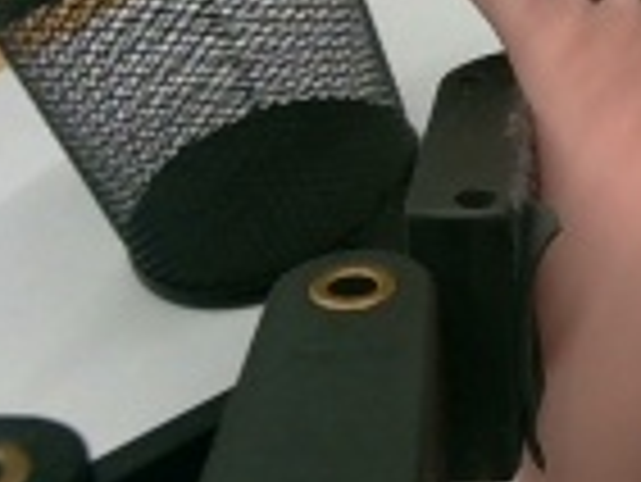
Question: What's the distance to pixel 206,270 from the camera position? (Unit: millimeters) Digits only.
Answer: 254

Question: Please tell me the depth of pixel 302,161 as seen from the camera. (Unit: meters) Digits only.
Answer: 0.238

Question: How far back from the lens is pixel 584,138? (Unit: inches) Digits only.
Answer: 3.6

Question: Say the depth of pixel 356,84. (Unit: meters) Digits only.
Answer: 0.241

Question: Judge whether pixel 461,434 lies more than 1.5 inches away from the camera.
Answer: yes

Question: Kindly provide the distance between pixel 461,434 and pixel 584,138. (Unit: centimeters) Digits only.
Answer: 3.0

